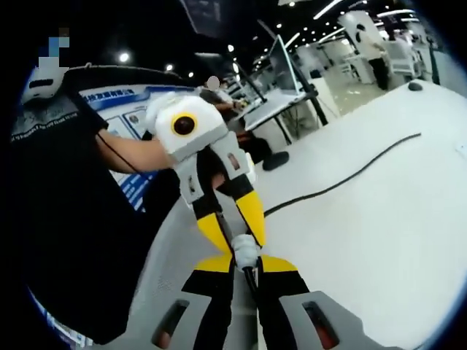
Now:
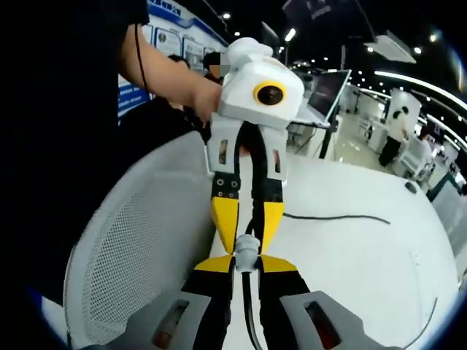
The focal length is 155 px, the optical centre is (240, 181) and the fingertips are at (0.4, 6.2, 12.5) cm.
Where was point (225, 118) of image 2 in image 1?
[183, 161]
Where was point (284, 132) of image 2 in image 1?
[230, 135]
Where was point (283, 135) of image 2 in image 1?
[229, 138]
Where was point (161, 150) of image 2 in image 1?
[173, 211]
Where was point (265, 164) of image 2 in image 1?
[226, 170]
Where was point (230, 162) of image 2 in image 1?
[198, 188]
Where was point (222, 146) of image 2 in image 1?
[190, 182]
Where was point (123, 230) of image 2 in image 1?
[169, 285]
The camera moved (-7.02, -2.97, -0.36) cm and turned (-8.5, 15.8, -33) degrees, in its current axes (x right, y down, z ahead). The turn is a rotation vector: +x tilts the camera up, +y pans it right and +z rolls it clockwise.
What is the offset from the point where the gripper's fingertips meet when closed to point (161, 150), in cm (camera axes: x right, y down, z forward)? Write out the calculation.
In image 1: (173, 211)
Lens distortion: large, but it mostly cancels out here
Without the rotation = (173, 211) rotated by (8.5, -15.8, 33) degrees = (116, 130)
Parallax in x = 116 - 161 = -45 px
Pixels from centre = 116 - 240 = -124 px
Depth = (focal length * move right - pixels from centre * move ahead) / parallax = (155 * (-7.02) - (-124) * (-0.36)) / (-45) = (-1088.1 - 44.64) / (-45) = -1132.74 / (-45) = 25.2 cm
Right of the camera: about -14.5 cm
Down from the camera: about -5.6 cm
Offset = (right, down, depth) - fingertips = (-14.5, -5.6, 25.2) - (0.4, 6.2, 12.5) = (-14.9, -11.8, 12.7) cm
Between the fingers? no
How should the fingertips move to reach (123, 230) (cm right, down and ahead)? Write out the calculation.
In image 1: (169, 285)
Lens distortion: too large to triangulate
Estimated depth: about 16.6 cm
Right of the camera: about -16.8 cm
Down from the camera: about 7.1 cm
Offset = (right, down, depth) - fingertips = (-16.8, 7.1, 16.6) - (0.4, 6.2, 12.5) = (-17.2, 0.9, 4.1) cm
Between the fingers? no
